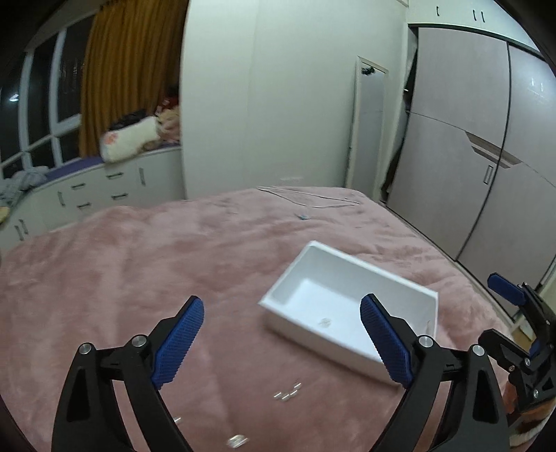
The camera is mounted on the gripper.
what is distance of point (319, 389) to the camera 28.0cm.
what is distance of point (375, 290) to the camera 39.2cm.
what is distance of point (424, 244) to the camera 58.0cm.
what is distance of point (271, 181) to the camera 142.1cm.
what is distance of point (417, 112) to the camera 130.1cm.
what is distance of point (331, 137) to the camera 140.7cm.
